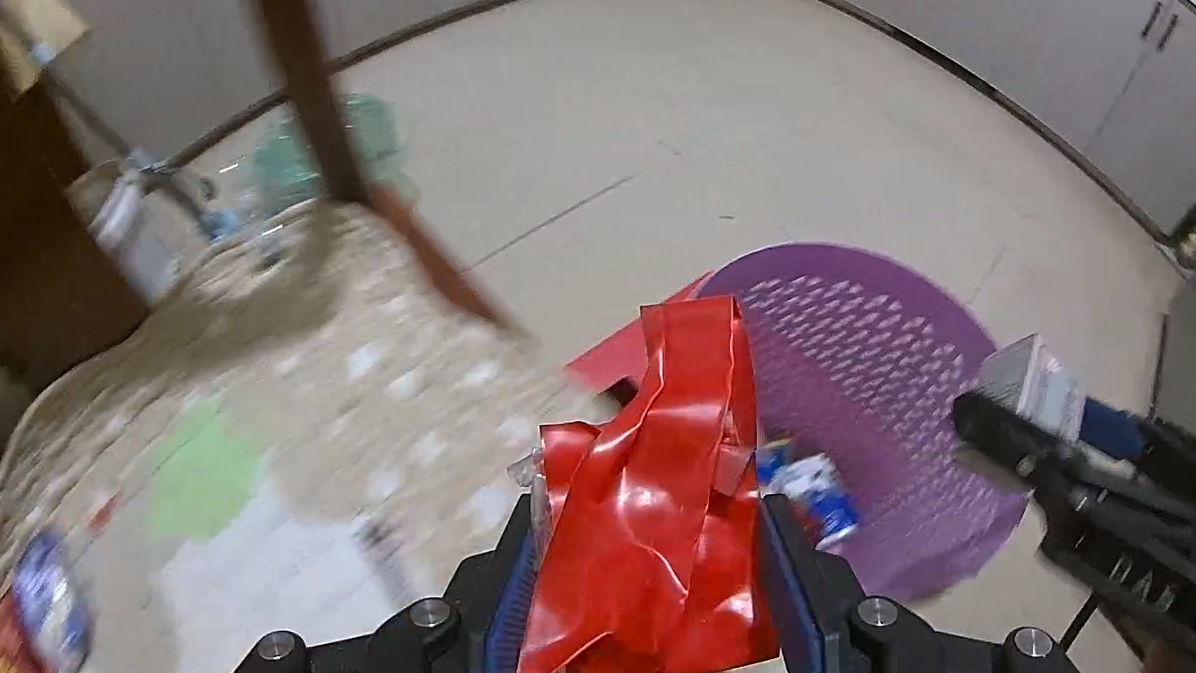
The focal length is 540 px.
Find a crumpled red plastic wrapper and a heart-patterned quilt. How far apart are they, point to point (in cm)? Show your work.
Crumpled red plastic wrapper: at (659, 532), depth ~ 10.7 cm
Heart-patterned quilt: at (247, 453), depth ~ 20.7 cm
Gap across the image ~ 20.0 cm
Depth gap = 20.7 - 10.7 = 10.0 cm
Straight-line distance = sqrt(gap across the image**2 + depth gap**2) = sqrt(20.0**2 + 10.0**2) = 22.4 cm
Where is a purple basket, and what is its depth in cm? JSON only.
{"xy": [878, 347], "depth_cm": 35.7}
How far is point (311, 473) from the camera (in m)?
0.205
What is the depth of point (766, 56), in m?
1.369
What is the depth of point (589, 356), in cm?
55.8
